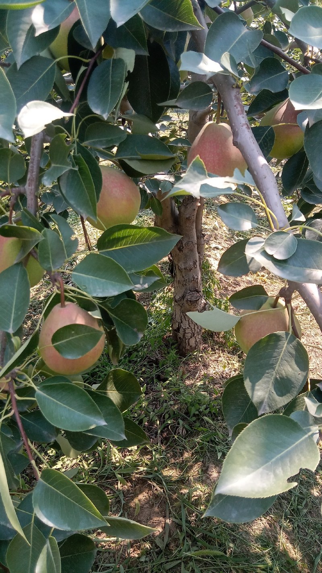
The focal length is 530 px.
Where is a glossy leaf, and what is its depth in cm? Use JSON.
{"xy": [275, 370], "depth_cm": 54.9}
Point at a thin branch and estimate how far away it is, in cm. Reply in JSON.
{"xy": [21, 428], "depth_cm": 54.0}
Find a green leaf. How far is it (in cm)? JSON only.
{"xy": [135, 245], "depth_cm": 56.3}
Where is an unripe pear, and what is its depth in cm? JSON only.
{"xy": [58, 323], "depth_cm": 58.4}
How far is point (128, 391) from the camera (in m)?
0.663
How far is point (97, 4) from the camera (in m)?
0.476
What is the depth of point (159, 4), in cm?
53.2
